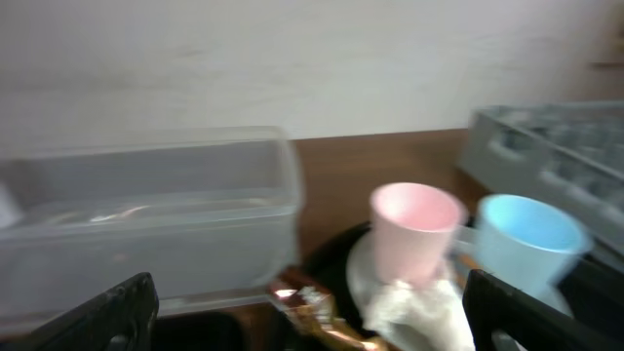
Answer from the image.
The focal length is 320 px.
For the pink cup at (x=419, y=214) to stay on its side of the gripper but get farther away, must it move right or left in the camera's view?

Right.

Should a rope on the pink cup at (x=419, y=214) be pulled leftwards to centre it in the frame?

Yes.

